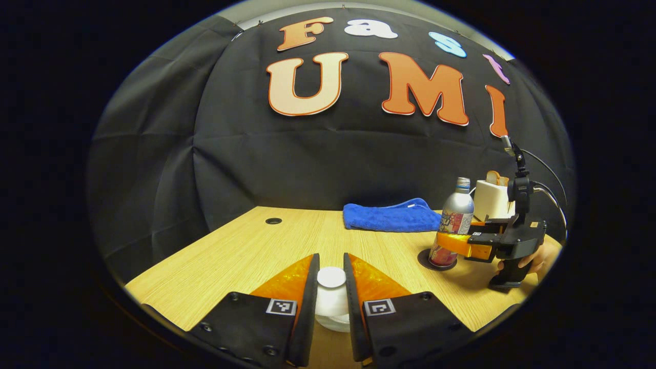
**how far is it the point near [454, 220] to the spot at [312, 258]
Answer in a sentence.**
Taking depth into account, the point near [454, 220] and the spot at [312, 258] are 0.242m apart.

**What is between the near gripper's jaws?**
A white object with a round top

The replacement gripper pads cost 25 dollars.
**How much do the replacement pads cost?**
The replacement gripper pads cost 25 dollars.

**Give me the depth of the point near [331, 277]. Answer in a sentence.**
Relative to the camera, the point near [331, 277] sits at a depth of 0.106m.

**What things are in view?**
Table, blue cloth, bottle, grippers, white object, wall letters, black curtain

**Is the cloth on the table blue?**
Yes, the cloth on the table is blue.

